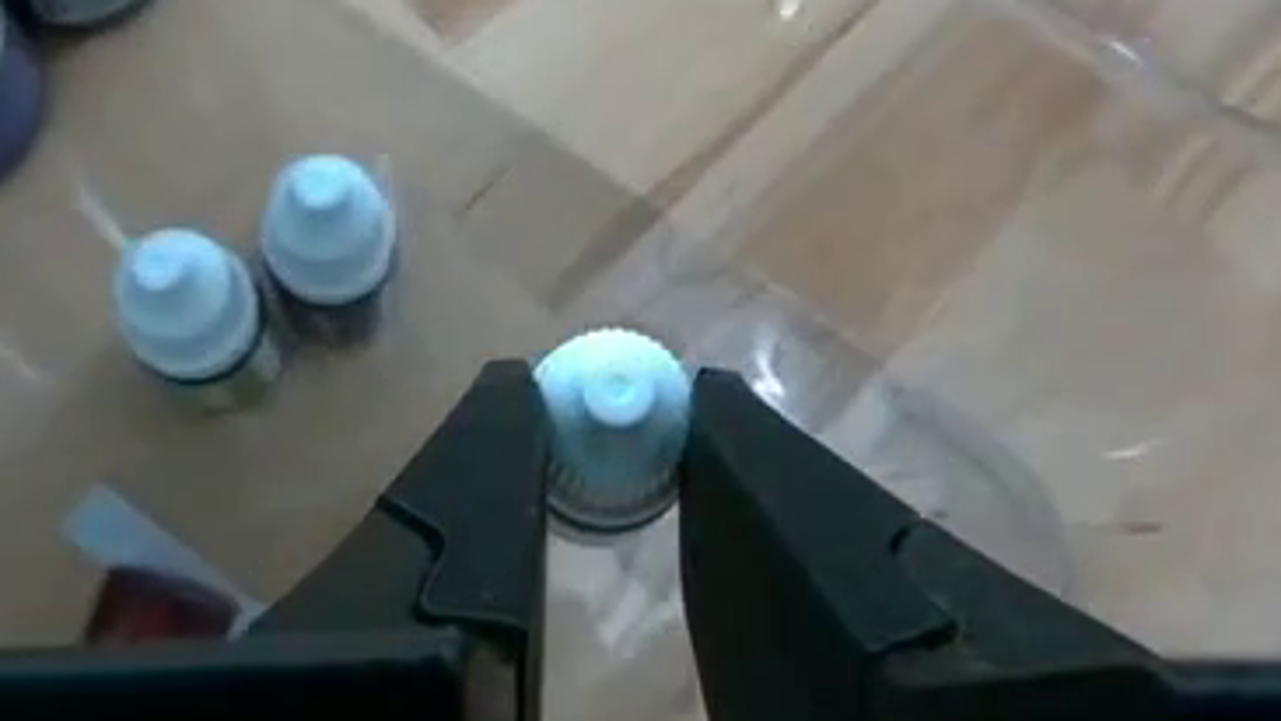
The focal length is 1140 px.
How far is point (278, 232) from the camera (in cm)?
14.8
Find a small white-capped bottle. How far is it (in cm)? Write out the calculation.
Pixel: (330, 218)
Edges: (260, 236), (393, 262)
Apparent size = √((393 - 260)² + (262 - 236)²) = 136 px
Physical size ≈ 1.8 cm
Depth = focal length · physical size / apparent size = 1140 · 1.8 / 136 = 15.1 cm
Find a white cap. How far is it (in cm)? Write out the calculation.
Pixel: (610, 376)
Edges: (612, 330), (612, 530)
Apparent size = 530 - 330 = 200 px
Physical size ≈ 1.8 cm
Depth = focal length · physical size / apparent size = 1140 · 1.8 / 200 = 10.3 cm
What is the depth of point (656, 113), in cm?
20.2
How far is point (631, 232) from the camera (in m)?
0.19
